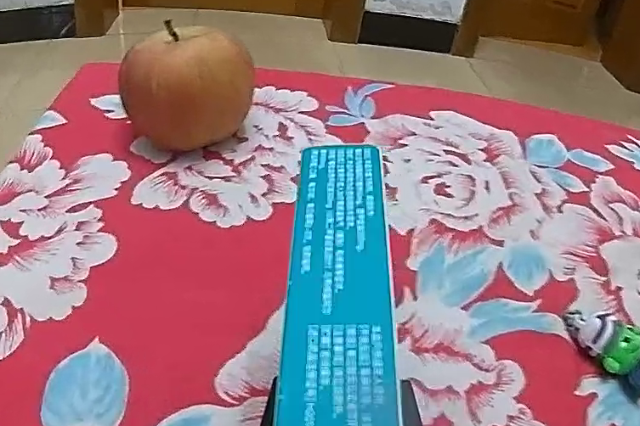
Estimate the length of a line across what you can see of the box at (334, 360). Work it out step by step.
Actual span ≈ 1.9 cm
Opposite edges: (280, 360), (394, 360)
Span in the image = 394 - 280 = 114 px
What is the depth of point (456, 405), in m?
0.184
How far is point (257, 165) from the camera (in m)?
0.263
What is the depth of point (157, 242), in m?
0.216
